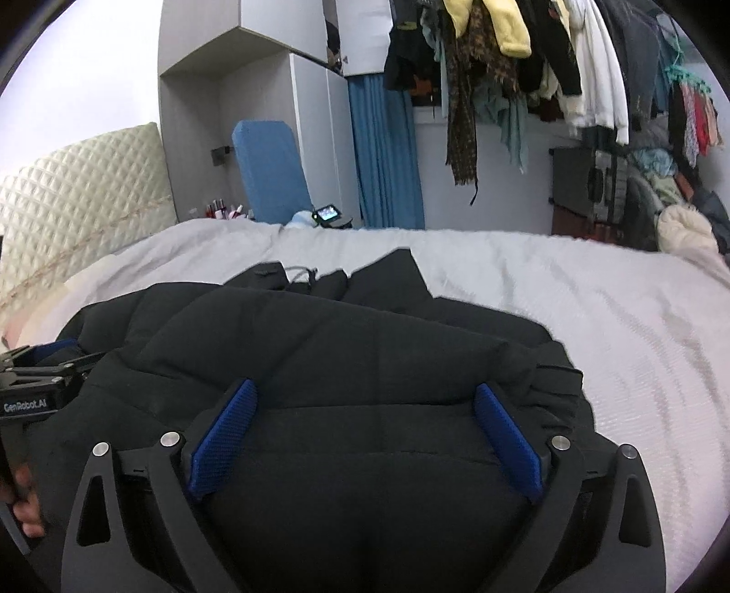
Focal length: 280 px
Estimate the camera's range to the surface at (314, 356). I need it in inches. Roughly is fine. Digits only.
5
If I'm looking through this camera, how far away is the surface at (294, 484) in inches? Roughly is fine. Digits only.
3
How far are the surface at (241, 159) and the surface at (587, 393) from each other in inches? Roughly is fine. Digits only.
39
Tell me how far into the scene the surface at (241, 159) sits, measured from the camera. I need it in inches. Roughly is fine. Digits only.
30
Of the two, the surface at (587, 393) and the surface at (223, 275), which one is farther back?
surface at (223, 275)
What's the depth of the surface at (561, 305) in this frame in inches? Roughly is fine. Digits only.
11
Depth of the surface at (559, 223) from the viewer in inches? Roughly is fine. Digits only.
59
